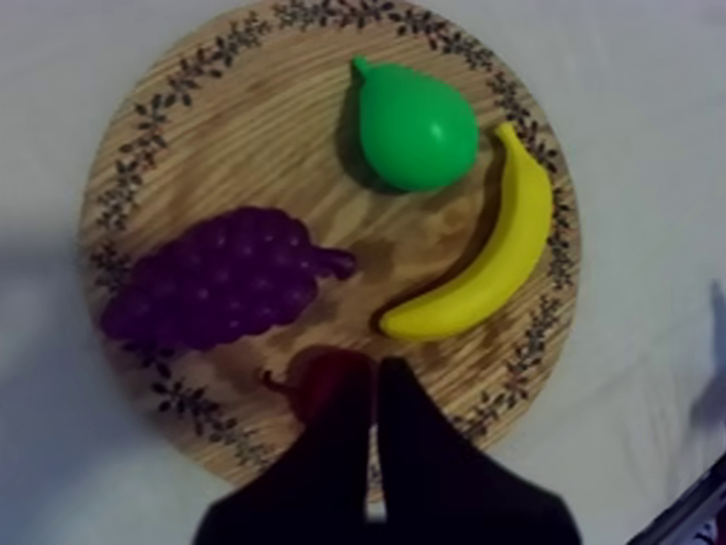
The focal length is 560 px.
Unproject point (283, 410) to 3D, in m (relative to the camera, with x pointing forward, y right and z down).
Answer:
(0.327, -0.048, 0.083)

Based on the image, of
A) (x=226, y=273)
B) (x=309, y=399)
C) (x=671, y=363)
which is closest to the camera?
(x=226, y=273)

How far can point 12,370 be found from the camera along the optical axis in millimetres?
284

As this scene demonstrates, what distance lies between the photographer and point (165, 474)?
307mm

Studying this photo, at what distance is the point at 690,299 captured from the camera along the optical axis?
17.50 inches

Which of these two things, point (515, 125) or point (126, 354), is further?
point (515, 125)

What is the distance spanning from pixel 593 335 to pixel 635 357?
0.171ft

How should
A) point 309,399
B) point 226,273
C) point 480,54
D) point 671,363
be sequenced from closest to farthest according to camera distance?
point 226,273 → point 309,399 → point 480,54 → point 671,363

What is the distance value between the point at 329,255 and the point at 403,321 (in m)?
0.061

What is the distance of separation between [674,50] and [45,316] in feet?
1.913

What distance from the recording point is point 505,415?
368 millimetres

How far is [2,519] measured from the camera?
0.890ft

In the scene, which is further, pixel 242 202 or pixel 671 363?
pixel 671 363

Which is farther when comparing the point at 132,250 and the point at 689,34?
the point at 689,34

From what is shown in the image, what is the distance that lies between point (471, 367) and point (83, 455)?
0.255 m

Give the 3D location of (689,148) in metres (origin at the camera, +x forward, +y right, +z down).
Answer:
(0.456, 0.308, -0.118)

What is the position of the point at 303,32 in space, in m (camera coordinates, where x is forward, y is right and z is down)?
(0.339, -0.039, -0.155)

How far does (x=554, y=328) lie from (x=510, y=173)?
0.375ft

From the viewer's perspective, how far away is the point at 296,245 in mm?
292

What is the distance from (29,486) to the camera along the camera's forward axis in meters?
0.280

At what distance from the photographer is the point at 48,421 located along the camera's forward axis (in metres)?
0.288

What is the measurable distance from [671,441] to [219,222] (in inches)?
16.50

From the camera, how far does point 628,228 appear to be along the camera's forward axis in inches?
16.69
